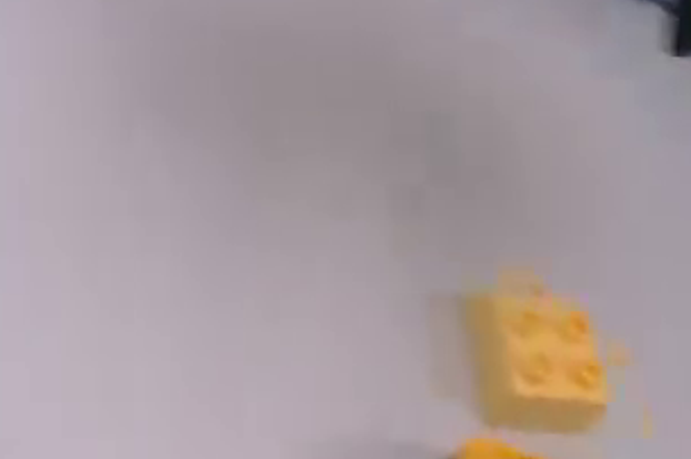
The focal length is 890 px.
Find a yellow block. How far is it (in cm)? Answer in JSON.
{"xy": [539, 371], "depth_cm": 25.4}
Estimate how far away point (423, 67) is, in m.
0.372
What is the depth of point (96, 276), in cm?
26.1
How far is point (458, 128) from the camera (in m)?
0.352
